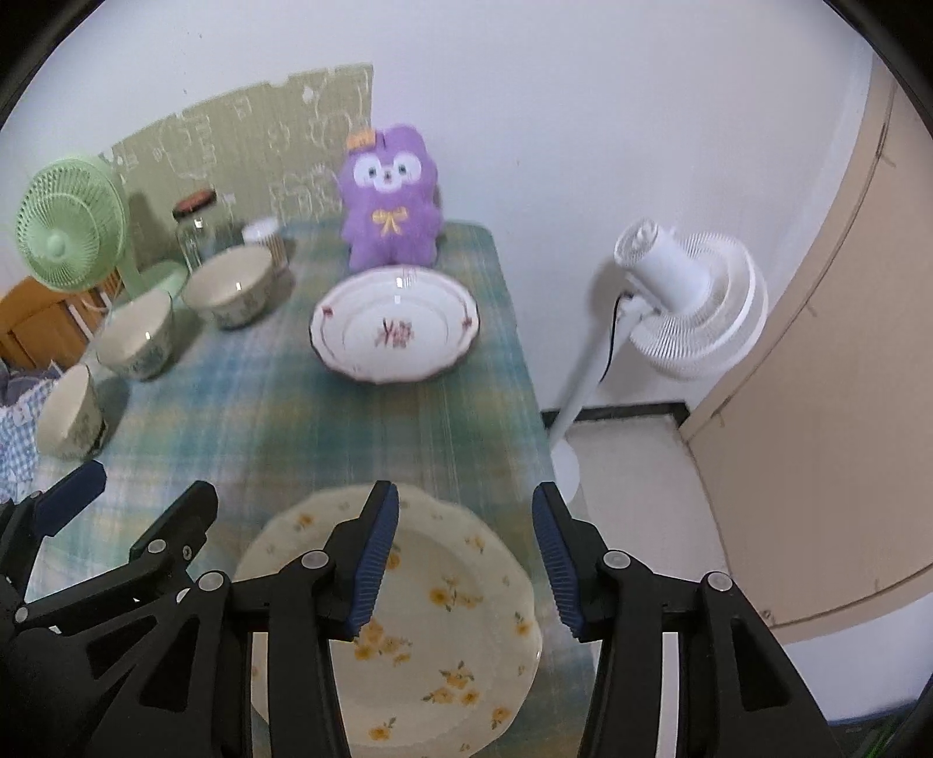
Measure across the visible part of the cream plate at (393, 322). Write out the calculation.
Physical span ≈ 17.7 cm
Edge pixels: (309, 328), (479, 320)
Span in pixels = √((479 - 309)² + (328 - 320)²) = 170 px
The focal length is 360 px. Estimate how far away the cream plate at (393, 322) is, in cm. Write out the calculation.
Distance = focal length × physical span / span in pixels = 360 × 17.7 / 170 = 37.5 cm
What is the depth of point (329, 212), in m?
0.514
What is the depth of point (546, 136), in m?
0.444
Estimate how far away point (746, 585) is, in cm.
81.1
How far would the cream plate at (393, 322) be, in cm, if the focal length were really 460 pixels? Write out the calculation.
Distance = focal length × physical span / span in pixels = 460 × 17.7 / 170 = 47.9 cm
